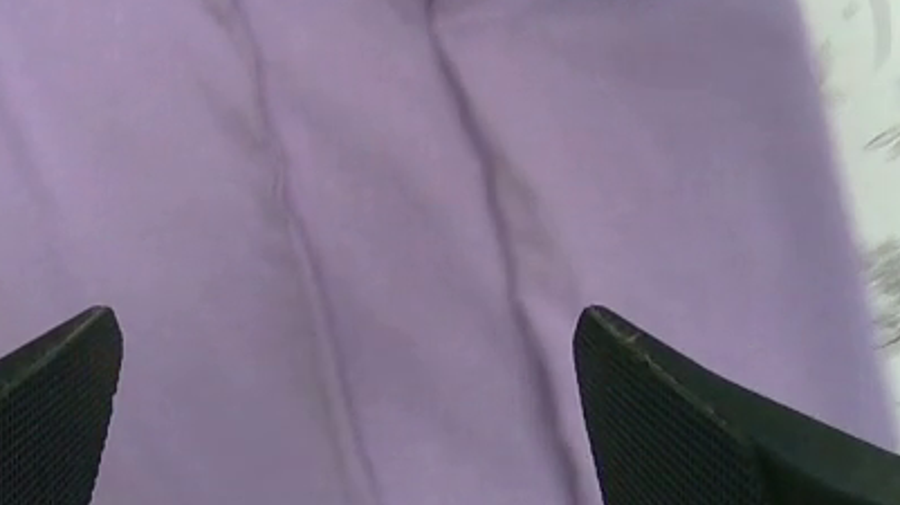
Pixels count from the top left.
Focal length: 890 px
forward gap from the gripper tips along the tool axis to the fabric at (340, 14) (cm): 12
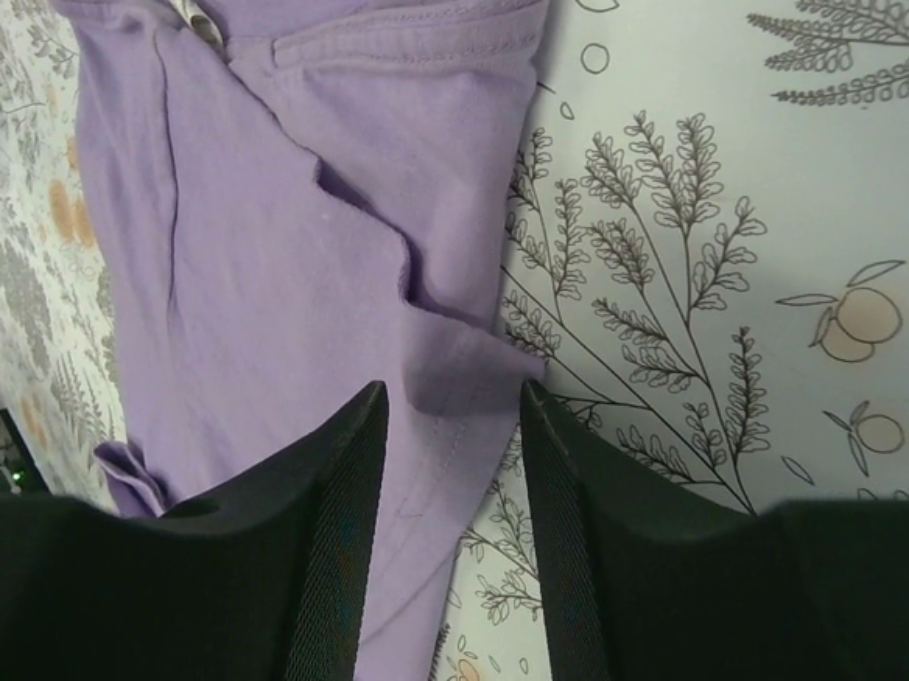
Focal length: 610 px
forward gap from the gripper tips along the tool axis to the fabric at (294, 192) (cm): 6
